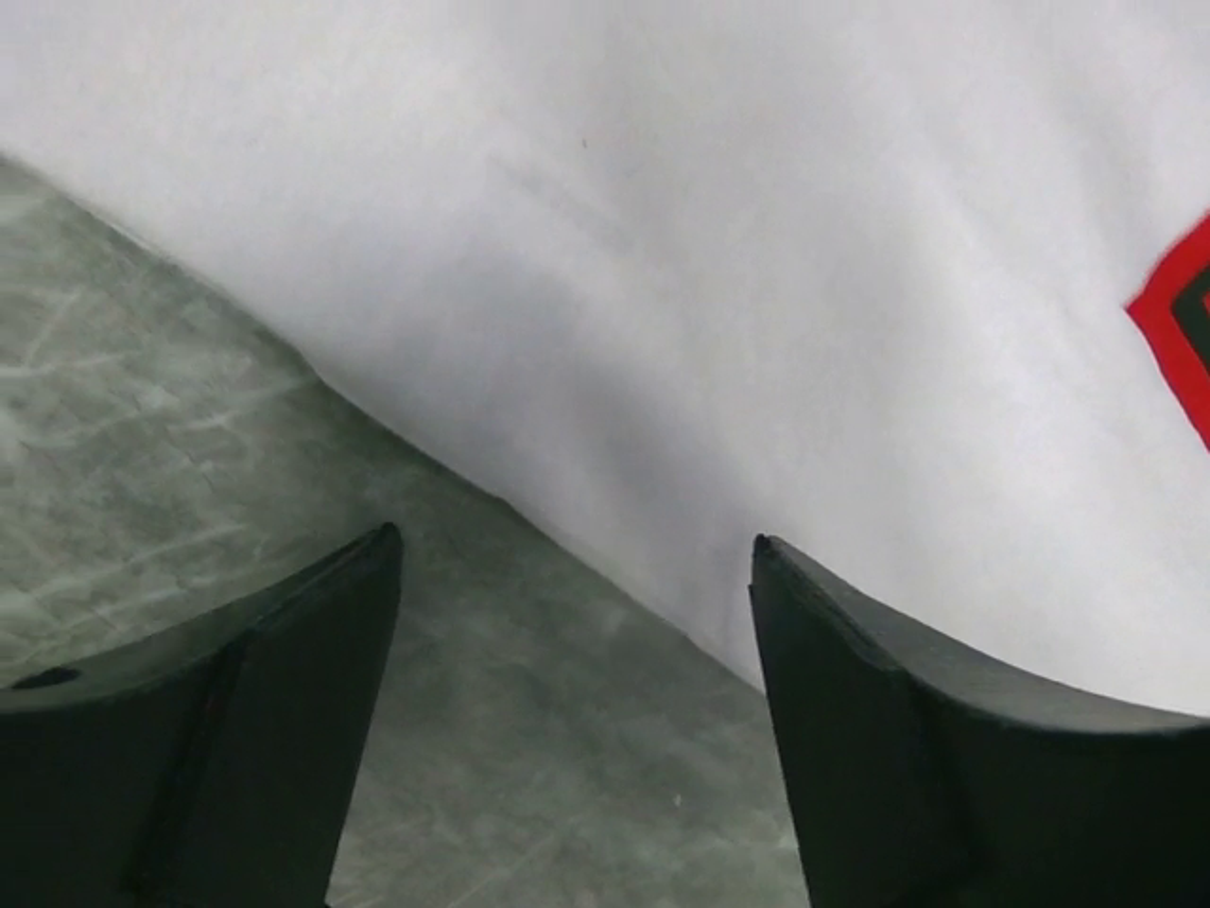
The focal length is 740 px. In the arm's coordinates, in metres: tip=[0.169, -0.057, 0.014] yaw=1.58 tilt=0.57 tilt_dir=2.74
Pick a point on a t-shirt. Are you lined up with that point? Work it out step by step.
T-shirt: at (708, 275)
Where the gripper would land: (562, 524)
Offset right in the picture ≈ 0.028 m
Offset up in the picture ≈ 0.052 m
Picture right, in the arm's axes = (cos(yaw), sin(yaw)) = (cos(1.58), sin(1.58)) = (-0.009, 1.000)
Picture up, in the arm's axes = (-sin(yaw), cos(yaw)) = (-1.000, -0.009)
Move = offset right × picture right + offset up × picture up = 0.028 × (-0.009, 1.000) + 0.052 × (-1.000, -0.009) = (-0.052, 0.028) m
Goal = tip + move = (0.169, -0.057) + (-0.052, 0.028) = (0.117, -0.029) m
Distance to move = √((-0.052)² + 0.028²) = 0.059 m
Lined up (within 0.02 m)? 0.059 ≥ 0.02, so no
